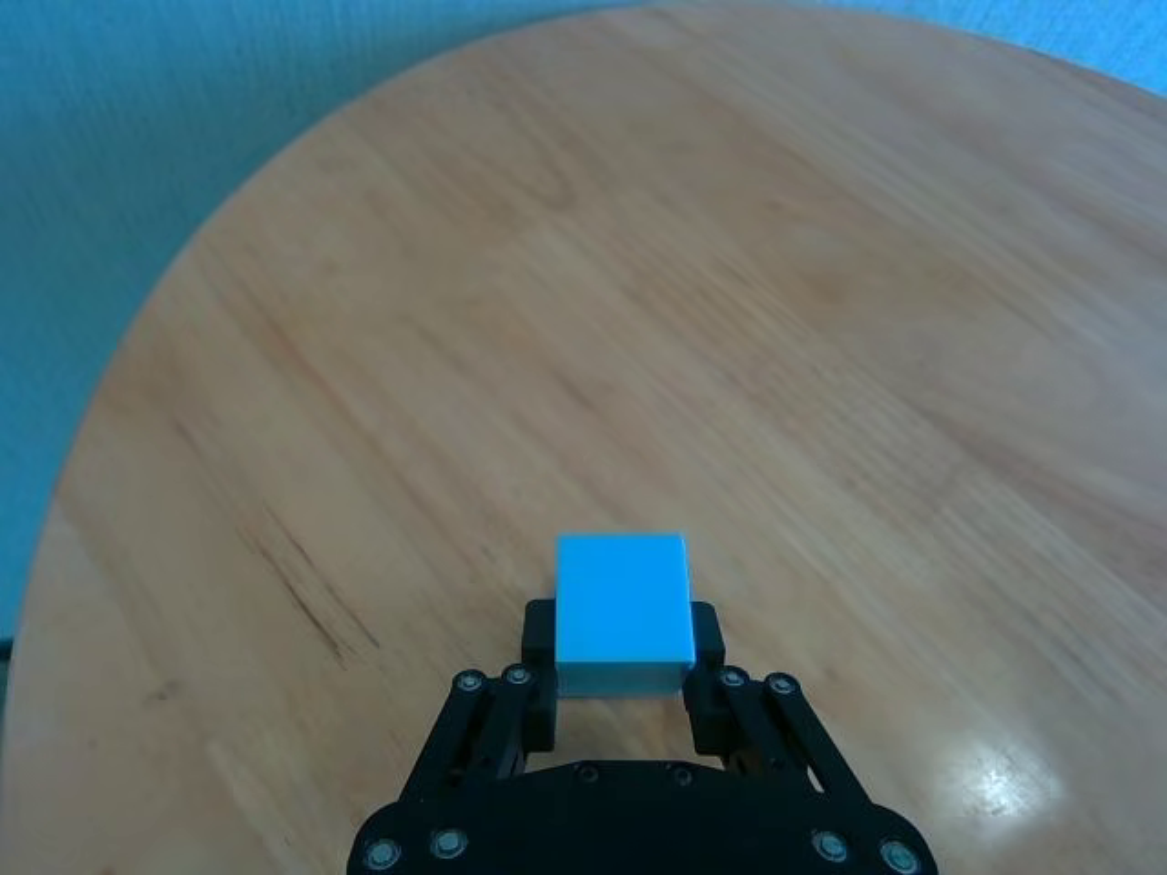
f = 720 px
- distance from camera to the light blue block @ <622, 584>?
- 0.161 metres
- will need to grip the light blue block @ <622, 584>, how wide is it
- 0.029 metres
